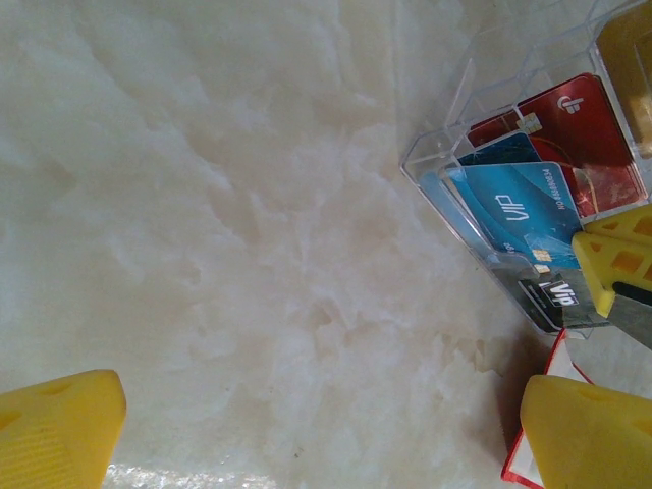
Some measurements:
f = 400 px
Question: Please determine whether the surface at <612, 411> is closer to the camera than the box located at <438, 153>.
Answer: yes

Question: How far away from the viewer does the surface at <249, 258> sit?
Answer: Its depth is about 6.7 inches.

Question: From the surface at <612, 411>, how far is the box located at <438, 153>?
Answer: approx 5.9 inches

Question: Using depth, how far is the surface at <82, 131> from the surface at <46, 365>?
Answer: About 3.1 inches.

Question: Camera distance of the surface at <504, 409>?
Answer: Its depth is about 11.4 inches.

